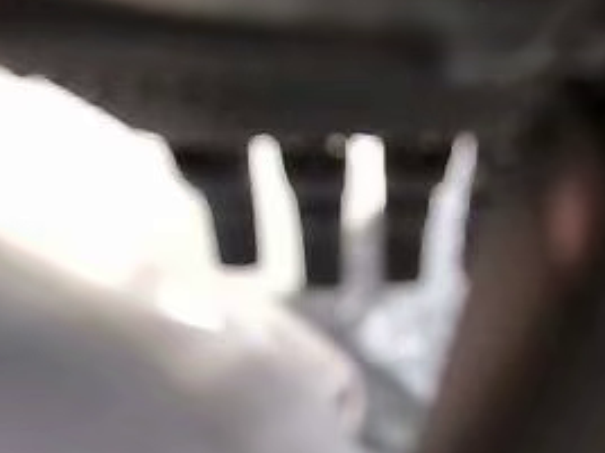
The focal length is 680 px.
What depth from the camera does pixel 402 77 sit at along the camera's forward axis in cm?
5.6

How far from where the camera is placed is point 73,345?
0.08 m

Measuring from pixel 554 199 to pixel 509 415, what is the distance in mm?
19

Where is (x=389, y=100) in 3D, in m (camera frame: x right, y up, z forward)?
(0.008, 0.010, 0.060)

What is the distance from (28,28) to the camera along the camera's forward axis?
0.183 feet

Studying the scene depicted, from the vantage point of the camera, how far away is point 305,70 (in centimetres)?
5.7

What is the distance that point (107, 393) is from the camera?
0.259ft

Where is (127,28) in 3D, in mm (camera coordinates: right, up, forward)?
(-12, 14, 55)

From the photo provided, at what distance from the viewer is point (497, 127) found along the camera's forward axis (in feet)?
0.20

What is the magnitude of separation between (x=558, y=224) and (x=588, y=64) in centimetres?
1.1

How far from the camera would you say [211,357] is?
10.6 cm

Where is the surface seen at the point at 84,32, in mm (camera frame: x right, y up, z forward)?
(-16, 14, 56)

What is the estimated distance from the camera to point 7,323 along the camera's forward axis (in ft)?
0.25

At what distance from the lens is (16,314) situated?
8.0 cm
